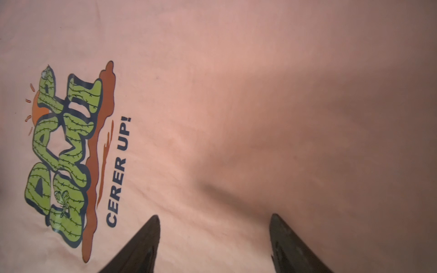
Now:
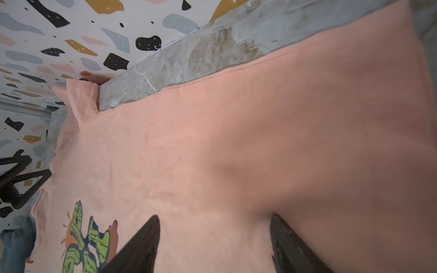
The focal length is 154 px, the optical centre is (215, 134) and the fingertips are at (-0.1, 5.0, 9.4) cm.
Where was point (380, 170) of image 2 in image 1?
out of view
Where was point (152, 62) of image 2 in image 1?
out of view
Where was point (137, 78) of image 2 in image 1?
out of view
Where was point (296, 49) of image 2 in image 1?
out of view
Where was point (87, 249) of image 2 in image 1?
[69, 109]
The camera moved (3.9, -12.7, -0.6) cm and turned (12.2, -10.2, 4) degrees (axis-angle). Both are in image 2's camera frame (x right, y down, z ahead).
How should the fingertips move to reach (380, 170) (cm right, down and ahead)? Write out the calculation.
In image 1: out of view, so can't triangulate
Depth ≈ 7.5 cm
Right of the camera ≈ 8.1 cm
Down from the camera ≈ 1.6 cm
Offset = (right, down, depth) - fingertips = (8.1, 1.6, 7.5) - (-0.1, 5.0, 9.4) = (8.2, -3.4, -1.9) cm
Between the fingers? no
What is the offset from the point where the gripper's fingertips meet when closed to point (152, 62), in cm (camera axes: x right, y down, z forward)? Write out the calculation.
In image 1: out of view, so can't triangulate
Depth ≈ 21.6 cm
Right of the camera ≈ -8.8 cm
Down from the camera ≈ -9.6 cm
Offset = (right, down, depth) - fingertips = (-8.8, -9.6, 21.6) - (-0.1, 5.0, 9.4) = (-8.7, -14.6, 12.2) cm
Between the fingers? no
